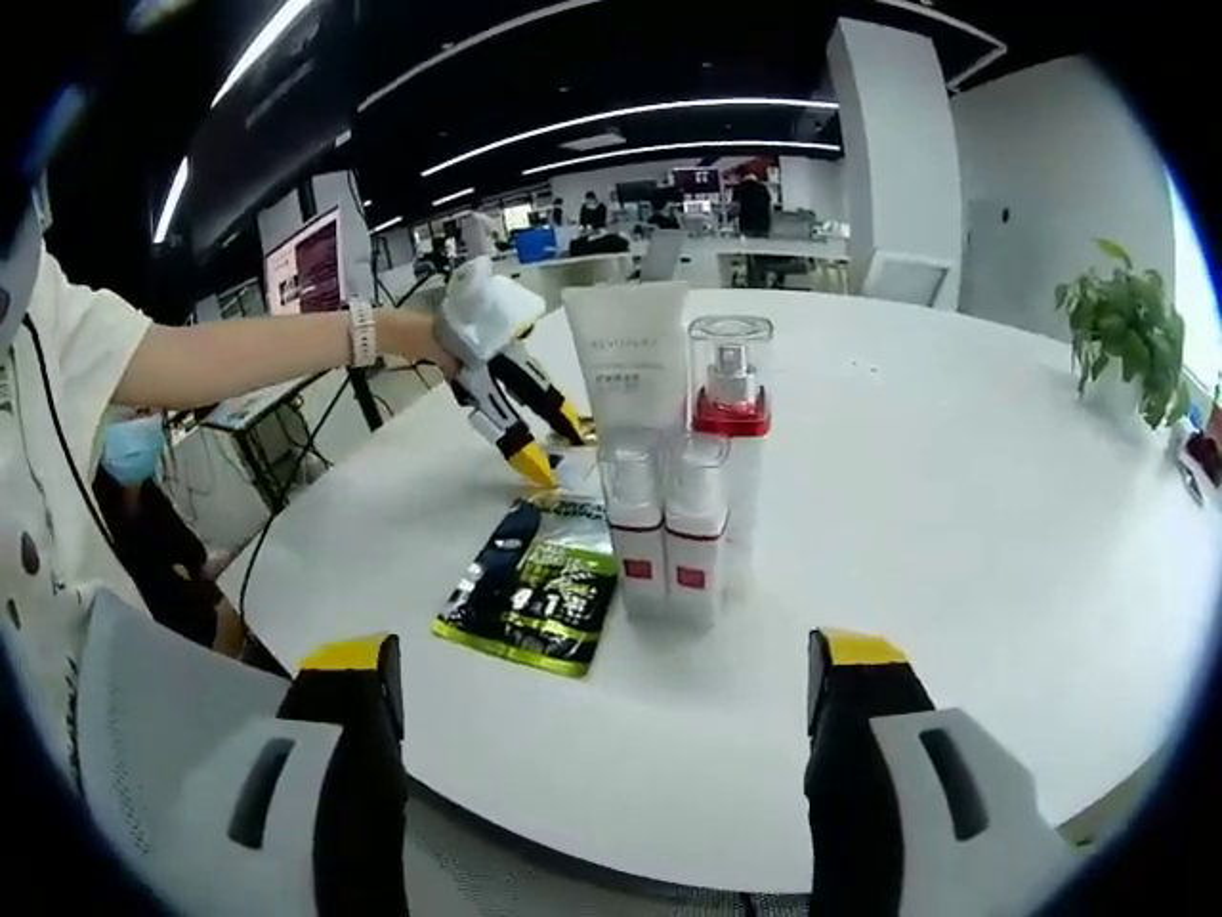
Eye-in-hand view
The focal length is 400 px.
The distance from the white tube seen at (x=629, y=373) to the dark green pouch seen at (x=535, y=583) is one hundred sixty-two millimetres.
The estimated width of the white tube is fifty-one millimetres.
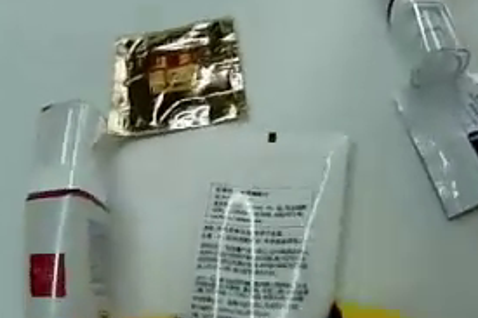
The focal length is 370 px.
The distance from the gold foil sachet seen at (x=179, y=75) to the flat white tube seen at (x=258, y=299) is one hundred seven millimetres.
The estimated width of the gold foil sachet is sixty-four millimetres.
